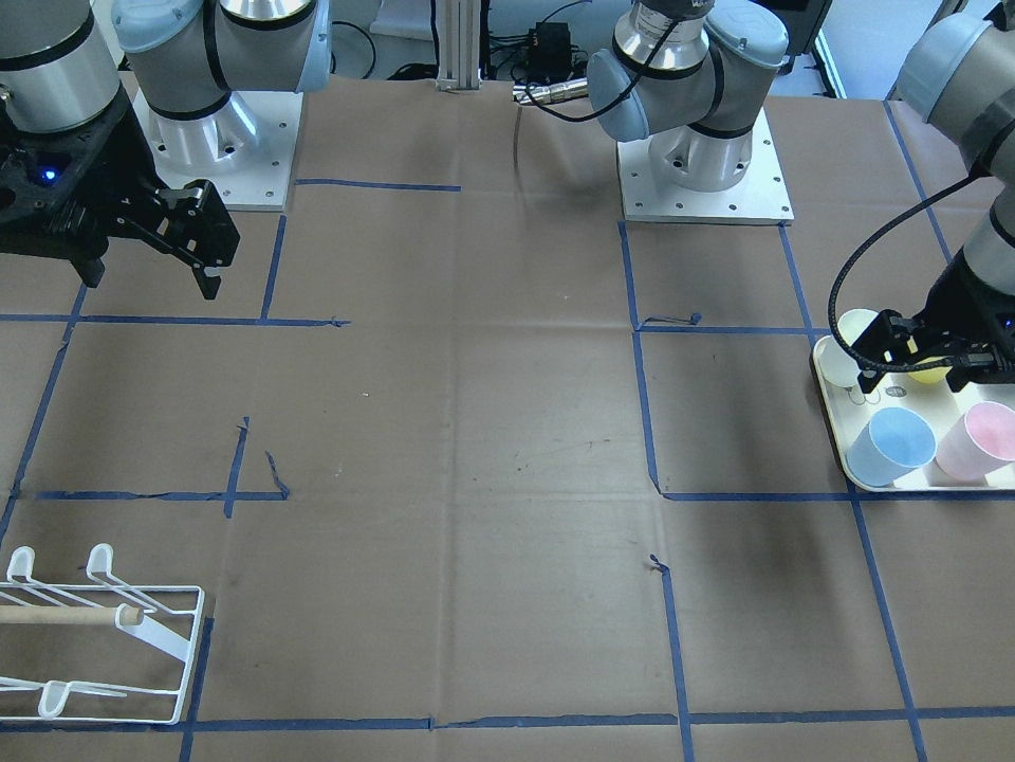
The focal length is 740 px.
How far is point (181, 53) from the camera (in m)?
0.913
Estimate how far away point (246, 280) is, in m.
0.994
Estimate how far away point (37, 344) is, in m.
0.928
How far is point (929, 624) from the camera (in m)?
0.805
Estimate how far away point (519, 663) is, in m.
0.766
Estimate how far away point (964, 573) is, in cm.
83.8
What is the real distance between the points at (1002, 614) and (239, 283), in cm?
100.6
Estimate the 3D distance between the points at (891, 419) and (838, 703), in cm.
32.3
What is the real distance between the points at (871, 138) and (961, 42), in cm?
69.9
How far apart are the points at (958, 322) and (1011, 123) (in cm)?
16.3
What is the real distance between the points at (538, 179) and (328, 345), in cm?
41.1
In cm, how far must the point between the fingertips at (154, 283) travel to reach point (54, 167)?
15.3
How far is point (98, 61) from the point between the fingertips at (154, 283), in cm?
20.2
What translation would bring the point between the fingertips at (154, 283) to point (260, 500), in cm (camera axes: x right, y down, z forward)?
-0.6, 21.0, 26.1
